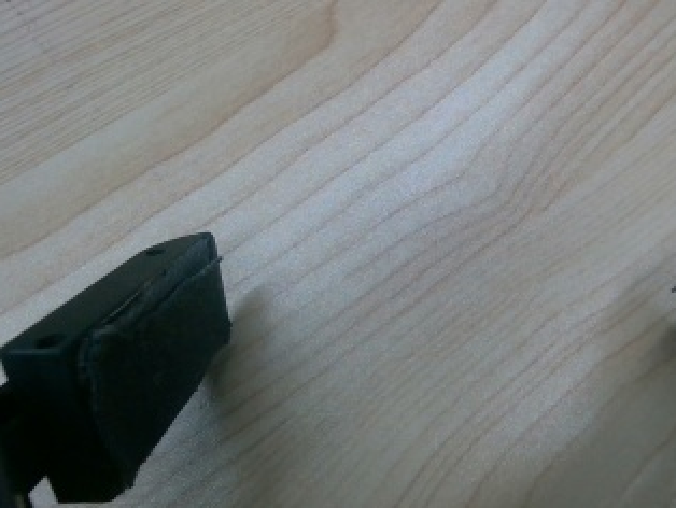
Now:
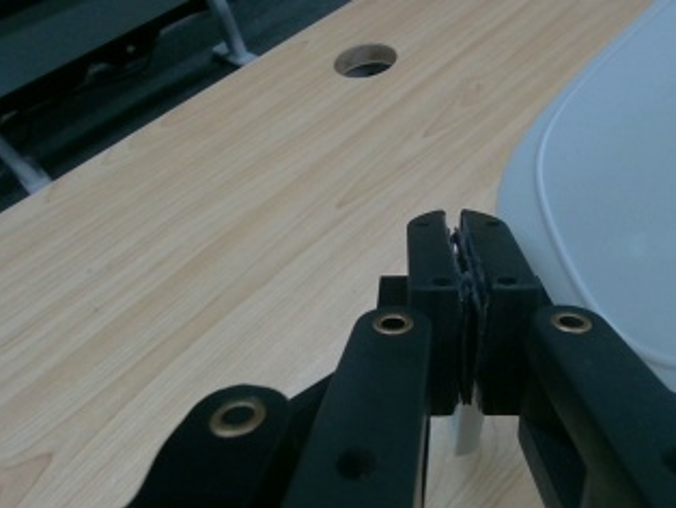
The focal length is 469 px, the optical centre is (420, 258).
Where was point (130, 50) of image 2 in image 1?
out of view
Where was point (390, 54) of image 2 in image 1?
out of view
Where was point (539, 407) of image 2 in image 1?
on the gripper
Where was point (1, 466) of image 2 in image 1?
out of view
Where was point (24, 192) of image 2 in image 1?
out of view
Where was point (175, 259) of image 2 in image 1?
out of view
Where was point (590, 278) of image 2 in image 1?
out of view
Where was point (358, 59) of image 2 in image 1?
out of view
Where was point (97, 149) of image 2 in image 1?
out of view
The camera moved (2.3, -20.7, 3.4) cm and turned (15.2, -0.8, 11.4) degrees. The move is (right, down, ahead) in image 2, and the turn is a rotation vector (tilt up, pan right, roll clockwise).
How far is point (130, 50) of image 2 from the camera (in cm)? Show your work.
Same point in image 1: out of view, so can't triangulate
Depth by eye ≈ 165.3 cm
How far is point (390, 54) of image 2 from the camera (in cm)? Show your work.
Same point in image 1: out of view, so can't triangulate
Depth by eye ≈ 36.8 cm
